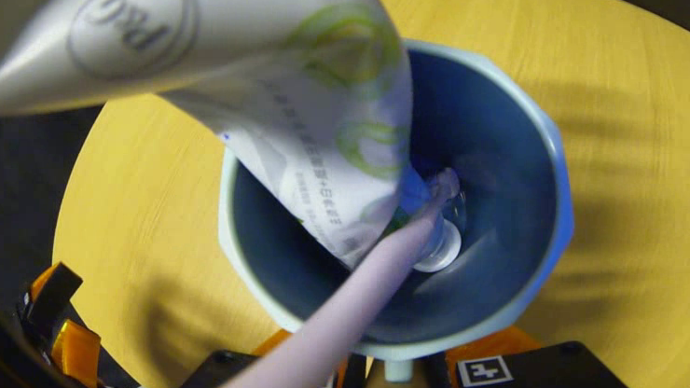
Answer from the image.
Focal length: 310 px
Please determine how far apart the spot at (636,81) and the spot at (218,299) are.
a) 76.2cm
b) 40.8cm
Answer: b
Give me the direct distance from the spot at (639,215) to the spot at (211,311).
a) 33.4cm
b) 6.9cm
c) 3.2cm
d) 15.2cm
Answer: a
From this vantage point, how far off is the spot at (243,352)?
a) 12.7cm
b) 31.4cm
c) 19.9cm
Answer: c
